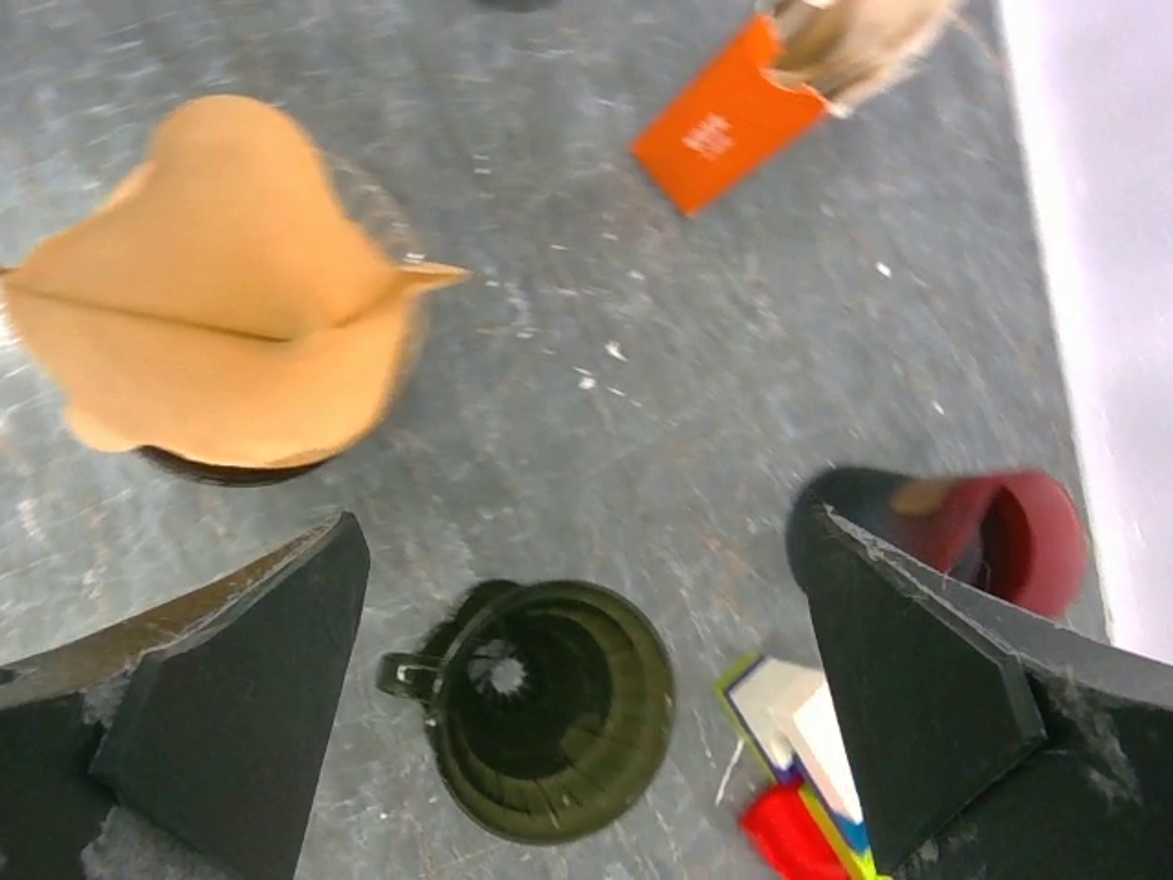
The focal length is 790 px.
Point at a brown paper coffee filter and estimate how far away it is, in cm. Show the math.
Position in the image: (215, 310)
Edge pixels: (83, 440), (342, 207)
Size in the image = √((342 − 83)² + (440 − 207)²) = 348 px
True size ≈ 9.0 cm
Depth = focal length × true size / size in the image = 790 × 9.0 / 348 = 20.4 cm
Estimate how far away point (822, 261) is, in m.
0.50
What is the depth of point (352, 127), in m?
0.40
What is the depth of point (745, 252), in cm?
47.6
